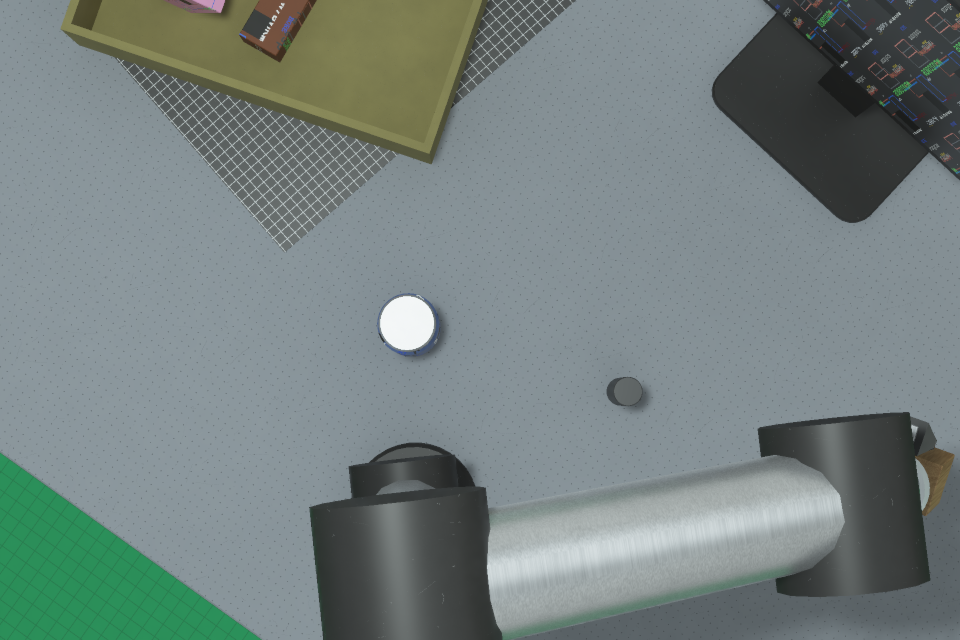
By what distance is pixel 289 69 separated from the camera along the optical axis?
1.70 metres

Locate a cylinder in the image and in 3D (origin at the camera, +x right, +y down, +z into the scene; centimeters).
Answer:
[624, 391], at (14.5, 7.2, 159.8)

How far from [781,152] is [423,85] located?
0.39 metres

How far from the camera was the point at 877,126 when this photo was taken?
168.9cm

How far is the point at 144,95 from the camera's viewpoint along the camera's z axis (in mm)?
1701

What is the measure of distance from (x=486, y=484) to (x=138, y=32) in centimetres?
61.0

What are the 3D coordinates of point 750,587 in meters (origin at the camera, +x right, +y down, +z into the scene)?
(0.285, 0.282, 1.675)

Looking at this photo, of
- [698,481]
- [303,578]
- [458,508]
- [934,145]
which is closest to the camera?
[458,508]

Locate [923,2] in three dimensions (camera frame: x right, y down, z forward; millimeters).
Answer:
(360, -258, 1288)

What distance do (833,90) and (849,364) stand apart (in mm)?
290

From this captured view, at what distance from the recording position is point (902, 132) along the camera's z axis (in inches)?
66.47

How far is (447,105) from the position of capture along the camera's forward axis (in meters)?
1.64

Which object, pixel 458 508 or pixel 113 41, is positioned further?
pixel 113 41

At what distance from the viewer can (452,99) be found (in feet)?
5.51

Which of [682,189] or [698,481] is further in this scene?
[682,189]

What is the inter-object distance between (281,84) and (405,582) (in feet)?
3.10

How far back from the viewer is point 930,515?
5.508 feet

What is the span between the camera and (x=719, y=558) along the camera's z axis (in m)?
0.97
